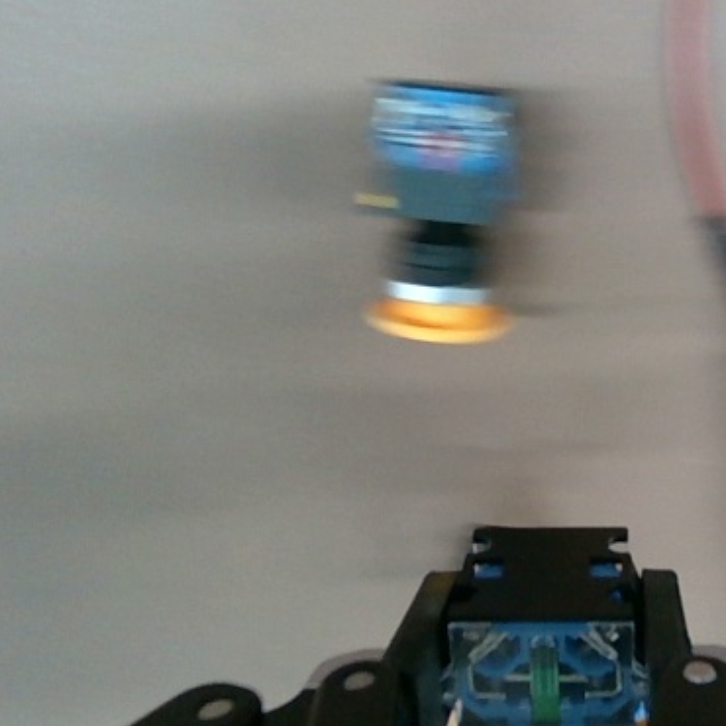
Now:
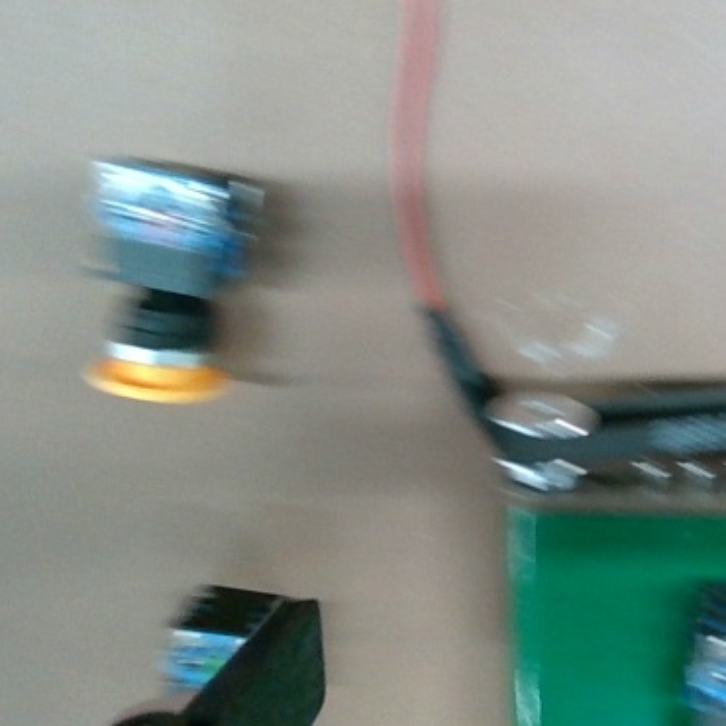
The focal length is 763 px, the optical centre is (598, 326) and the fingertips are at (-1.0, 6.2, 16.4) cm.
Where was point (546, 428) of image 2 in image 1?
out of view
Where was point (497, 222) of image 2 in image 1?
out of view
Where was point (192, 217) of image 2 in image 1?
[473, 138]
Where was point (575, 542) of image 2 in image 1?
out of view
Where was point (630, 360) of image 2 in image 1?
out of view
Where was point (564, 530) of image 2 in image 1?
out of view
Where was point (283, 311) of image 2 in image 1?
[551, 234]
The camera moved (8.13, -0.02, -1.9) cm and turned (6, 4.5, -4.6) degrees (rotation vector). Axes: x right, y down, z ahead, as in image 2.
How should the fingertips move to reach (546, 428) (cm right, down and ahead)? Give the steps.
Match in image 1: out of view, so can't triangulate
Estimated depth ~ 22.4 cm
Right of the camera = (x - centre x) * depth / focal length = (546 - 598) * 22.4 / 763 = -1.5 cm
Down from the camera = (y - centre y) * depth / focal length = (428 - 326) * 22.4 / 763 = 3.0 cm
From the fingertips = (right, down, depth) - fingertips = (-1.5, 3.0, 22.4) - (-1.0, 6.2, 16.4) = (-0.5, -3.2, 6.0) cm
If I closed now, would that point be between the fingertips? no
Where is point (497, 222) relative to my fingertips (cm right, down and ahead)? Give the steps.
Match in image 1: out of view, so can't triangulate
Estimated depth ~ 27.5 cm
Right of the camera = (x - centre x) * depth / focal length = (497 - 598) * 27.5 / 763 = -3.6 cm
Down from the camera = (y - centre y) * depth / focal length = (222 - 326) * 27.5 / 763 = -3.7 cm
From the fingertips = (right, down, depth) - fingertips = (-3.6, -3.7, 27.5) - (-1.0, 6.2, 16.4) = (-2.6, -9.9, 11.1) cm
If I closed now, would that point be between the fingertips? no
